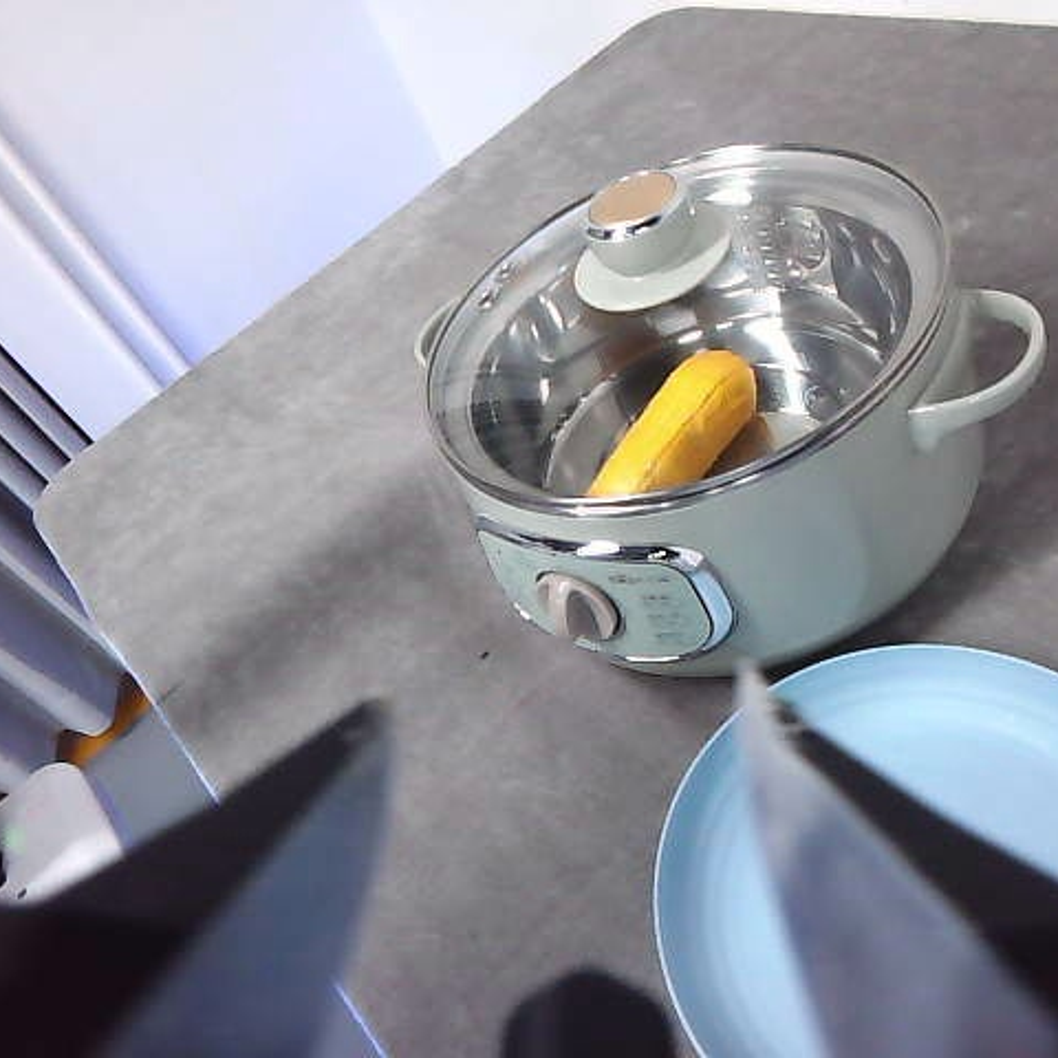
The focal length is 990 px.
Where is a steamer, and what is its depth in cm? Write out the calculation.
Location: (818, 532)
Endpoints: (507, 597), (940, 222)
Span in the image = √((940 - 507)² + (597 - 222)²) = 573 px
True span ≈ 24.5 cm
Distance = focal length · true span / span in the image = 990 · 24.5 / 573 = 42.3 cm
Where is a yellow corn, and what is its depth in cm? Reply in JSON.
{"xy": [671, 424], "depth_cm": 47.5}
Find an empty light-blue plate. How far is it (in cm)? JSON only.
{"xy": [1019, 772], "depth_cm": 38.8}
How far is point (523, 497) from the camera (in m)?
0.407
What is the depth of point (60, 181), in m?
1.314
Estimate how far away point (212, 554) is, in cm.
67.9
